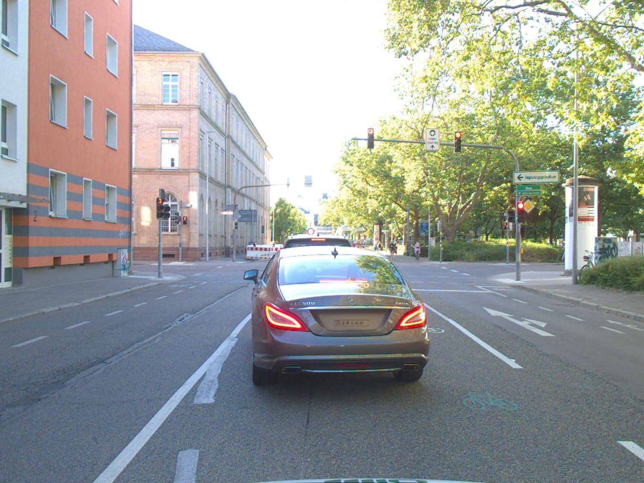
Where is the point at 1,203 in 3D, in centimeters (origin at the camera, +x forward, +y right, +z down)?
(1707, -829, -94)

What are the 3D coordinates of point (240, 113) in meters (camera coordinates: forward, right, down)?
(63.09, -7.90, -11.77)

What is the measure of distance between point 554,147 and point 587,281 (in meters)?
28.3

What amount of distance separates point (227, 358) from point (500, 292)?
1391 centimetres

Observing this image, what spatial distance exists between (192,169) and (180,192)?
1774 mm

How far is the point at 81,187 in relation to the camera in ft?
73.6

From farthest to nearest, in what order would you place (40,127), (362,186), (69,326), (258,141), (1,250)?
(258,141), (362,186), (40,127), (1,250), (69,326)

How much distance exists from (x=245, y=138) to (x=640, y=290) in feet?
181

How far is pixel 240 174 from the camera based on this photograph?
6414cm

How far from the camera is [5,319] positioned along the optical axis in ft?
41.8

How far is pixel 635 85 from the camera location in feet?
62.3

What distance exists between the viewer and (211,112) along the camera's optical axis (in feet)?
165

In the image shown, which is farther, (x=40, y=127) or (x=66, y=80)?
(x=66, y=80)

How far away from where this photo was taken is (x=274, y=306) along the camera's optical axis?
6.35 metres

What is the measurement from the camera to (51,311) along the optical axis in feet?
47.8

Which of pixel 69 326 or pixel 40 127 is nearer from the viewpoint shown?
pixel 69 326

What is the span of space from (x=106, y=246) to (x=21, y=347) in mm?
15655

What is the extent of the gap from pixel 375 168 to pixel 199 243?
87.4 feet

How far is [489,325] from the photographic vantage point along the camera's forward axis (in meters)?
11.9

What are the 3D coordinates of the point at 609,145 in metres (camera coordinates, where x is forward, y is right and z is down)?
(46.35, 20.82, -6.63)

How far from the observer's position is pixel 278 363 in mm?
6065

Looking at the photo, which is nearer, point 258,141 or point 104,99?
point 104,99

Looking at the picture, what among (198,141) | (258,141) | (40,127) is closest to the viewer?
(40,127)
